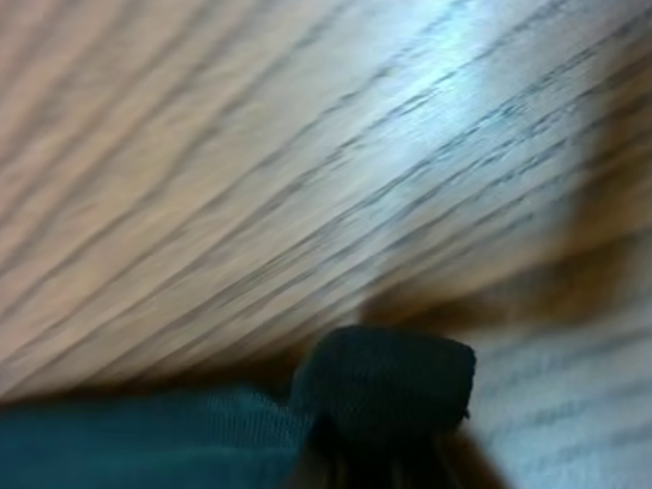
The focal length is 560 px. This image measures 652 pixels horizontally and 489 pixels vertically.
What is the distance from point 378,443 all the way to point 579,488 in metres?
0.054

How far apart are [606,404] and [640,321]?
0.058ft

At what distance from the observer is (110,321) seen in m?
0.141

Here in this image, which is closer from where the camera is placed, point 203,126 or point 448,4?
point 448,4

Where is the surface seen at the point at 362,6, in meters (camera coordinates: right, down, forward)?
(0.007, -0.041, 0.095)

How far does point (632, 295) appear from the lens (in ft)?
0.302

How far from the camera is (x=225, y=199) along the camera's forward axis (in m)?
0.118

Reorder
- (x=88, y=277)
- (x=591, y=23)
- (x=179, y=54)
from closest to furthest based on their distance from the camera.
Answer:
(x=591, y=23) < (x=179, y=54) < (x=88, y=277)

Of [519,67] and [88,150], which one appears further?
[88,150]

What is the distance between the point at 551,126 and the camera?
0.089m

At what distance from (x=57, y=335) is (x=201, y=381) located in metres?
0.043

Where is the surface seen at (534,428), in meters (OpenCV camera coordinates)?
(0.041, 0.036, 0.107)

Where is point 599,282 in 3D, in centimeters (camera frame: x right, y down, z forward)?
(4.8, 0.7, 9.4)

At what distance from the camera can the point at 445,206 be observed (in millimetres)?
100

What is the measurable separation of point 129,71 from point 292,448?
0.089 metres

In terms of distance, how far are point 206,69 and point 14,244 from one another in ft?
0.243

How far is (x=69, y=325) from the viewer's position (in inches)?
5.79

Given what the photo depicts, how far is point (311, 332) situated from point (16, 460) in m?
0.114

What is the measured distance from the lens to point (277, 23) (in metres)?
0.102

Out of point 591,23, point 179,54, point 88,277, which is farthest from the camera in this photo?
point 88,277

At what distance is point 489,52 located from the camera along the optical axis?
89 mm

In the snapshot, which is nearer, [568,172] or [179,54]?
[568,172]

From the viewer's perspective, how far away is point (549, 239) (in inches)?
3.73
